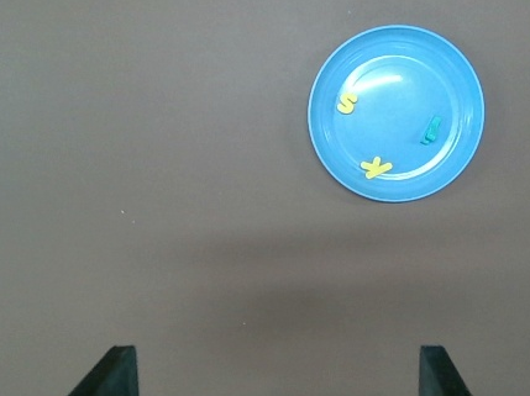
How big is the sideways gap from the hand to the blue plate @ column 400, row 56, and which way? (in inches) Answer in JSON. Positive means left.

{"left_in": -4.4}

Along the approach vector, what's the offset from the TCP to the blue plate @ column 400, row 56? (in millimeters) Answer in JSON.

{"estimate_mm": 396}

